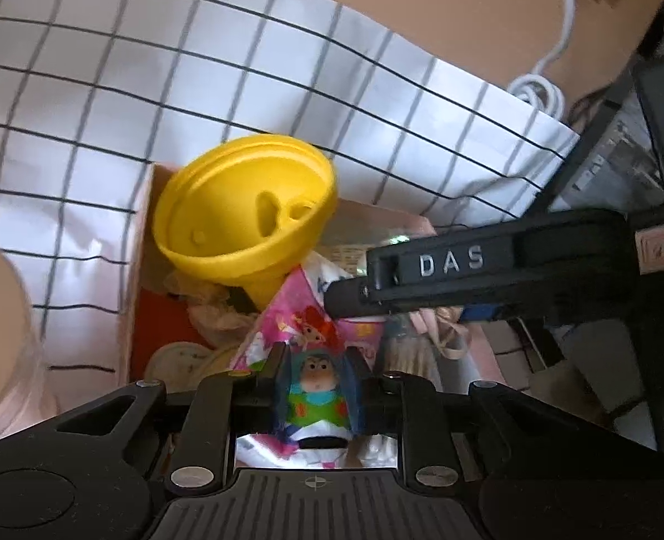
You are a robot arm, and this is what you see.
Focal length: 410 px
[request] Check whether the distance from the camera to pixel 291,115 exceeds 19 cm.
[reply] Yes.
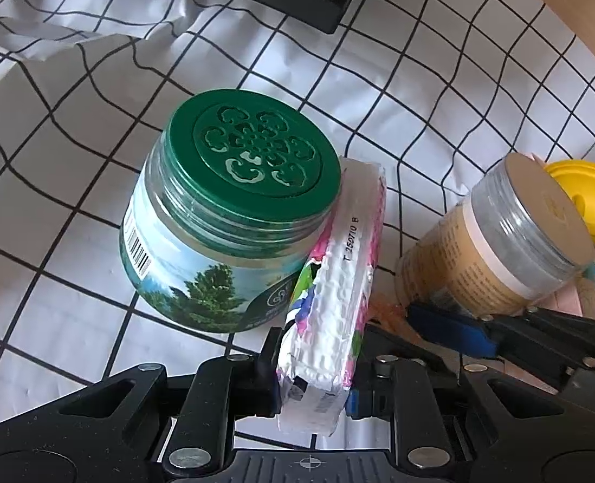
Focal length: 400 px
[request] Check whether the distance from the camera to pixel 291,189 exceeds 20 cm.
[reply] No.
